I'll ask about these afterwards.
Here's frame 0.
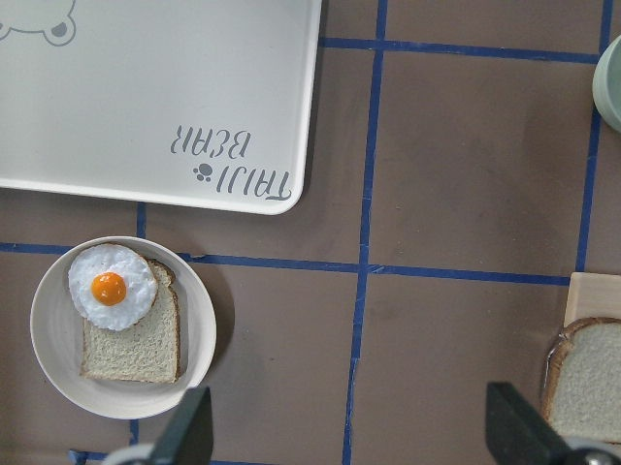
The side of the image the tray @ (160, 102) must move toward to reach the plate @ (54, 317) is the left.
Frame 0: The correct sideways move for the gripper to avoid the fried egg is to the right.
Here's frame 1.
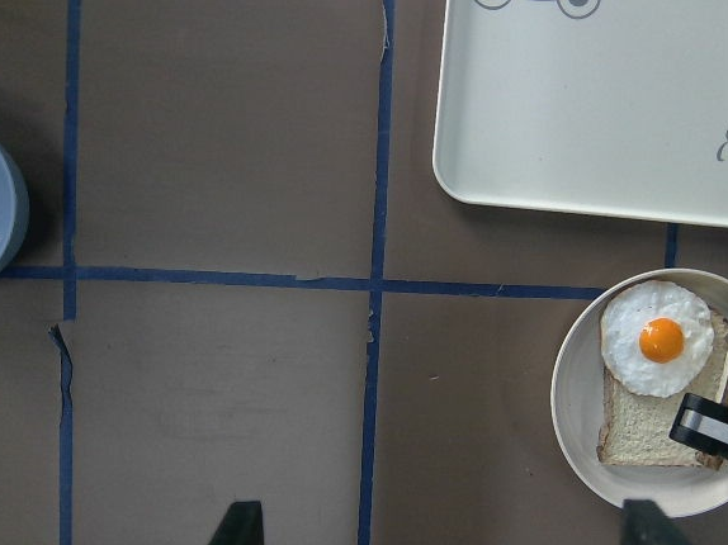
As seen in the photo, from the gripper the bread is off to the right.
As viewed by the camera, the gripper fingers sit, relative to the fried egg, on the left.
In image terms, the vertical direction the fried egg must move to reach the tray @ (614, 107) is up.
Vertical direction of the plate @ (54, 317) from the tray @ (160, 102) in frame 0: down
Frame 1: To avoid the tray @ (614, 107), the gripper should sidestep left.
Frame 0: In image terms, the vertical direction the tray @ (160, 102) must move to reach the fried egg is down.
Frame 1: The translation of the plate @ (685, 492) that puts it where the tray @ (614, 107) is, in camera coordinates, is 6.1 cm left, 31.1 cm up and 0.8 cm back.
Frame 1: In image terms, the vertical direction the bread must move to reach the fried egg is up.
